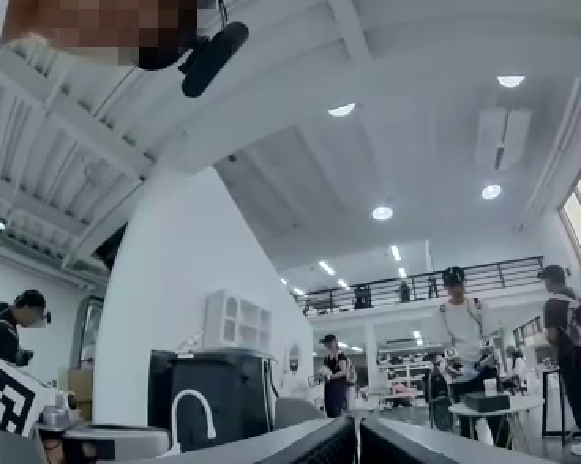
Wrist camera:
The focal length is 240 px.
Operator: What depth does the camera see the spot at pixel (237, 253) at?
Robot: 3.60 m.
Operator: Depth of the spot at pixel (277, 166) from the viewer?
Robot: 5.75 m.
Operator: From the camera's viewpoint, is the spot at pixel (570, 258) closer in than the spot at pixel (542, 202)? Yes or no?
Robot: Yes.
